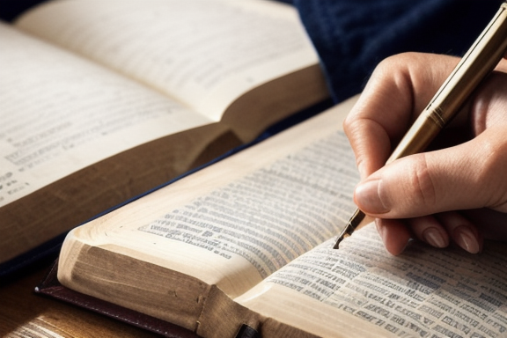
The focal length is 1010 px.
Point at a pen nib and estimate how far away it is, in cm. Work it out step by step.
Position in the image: (349, 227)
Opposite edges: (334, 248), (362, 211)
Apparent span = √((362 − 334)² + (248 − 211)²) = 46 px
True span ≈ 1.8 cm
Depth = focal length × true span ÷ apparent span = 1010 × 1.8 ÷ 46 = 39.5 cm
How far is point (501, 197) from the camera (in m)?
0.37
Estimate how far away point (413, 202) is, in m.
0.37
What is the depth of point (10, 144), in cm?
46.1
